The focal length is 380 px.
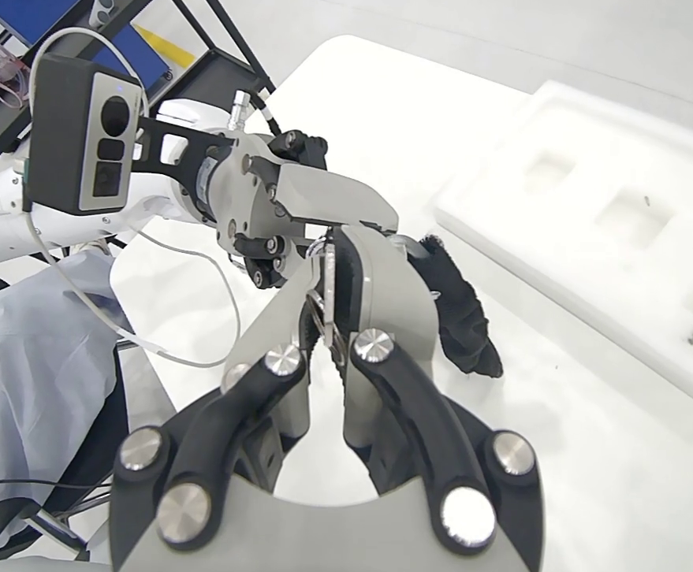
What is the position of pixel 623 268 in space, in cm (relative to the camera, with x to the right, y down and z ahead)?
(25.0, -1.6, 33.5)

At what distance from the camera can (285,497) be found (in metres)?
0.402

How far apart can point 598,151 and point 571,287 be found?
15.9 centimetres

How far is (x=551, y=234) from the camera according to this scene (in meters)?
0.367

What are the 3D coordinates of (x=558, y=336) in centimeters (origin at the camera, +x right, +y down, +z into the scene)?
(20.2, 4.9, 36.4)

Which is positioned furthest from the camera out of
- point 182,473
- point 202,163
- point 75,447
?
point 75,447

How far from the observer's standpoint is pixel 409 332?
0.102m

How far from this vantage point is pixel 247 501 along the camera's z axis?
0.064 metres

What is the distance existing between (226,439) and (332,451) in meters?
0.360

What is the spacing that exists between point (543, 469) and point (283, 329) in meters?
0.336

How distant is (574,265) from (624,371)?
10.4 centimetres

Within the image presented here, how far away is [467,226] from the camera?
0.392m

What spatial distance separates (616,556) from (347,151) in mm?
522

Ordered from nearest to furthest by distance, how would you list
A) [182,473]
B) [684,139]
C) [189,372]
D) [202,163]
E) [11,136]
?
[182,473]
[202,163]
[684,139]
[189,372]
[11,136]

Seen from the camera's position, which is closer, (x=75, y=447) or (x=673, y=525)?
(x=673, y=525)

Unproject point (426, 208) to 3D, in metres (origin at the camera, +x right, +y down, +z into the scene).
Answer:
(0.096, -0.097, 0.459)

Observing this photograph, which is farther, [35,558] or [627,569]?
[35,558]

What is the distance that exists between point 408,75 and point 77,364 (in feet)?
2.309

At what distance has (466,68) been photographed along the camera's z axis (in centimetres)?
129.3

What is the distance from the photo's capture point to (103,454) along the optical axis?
0.685 m

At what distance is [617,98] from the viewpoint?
1.047 metres

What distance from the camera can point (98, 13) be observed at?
2.459 feet

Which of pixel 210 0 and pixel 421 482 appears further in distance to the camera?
pixel 210 0
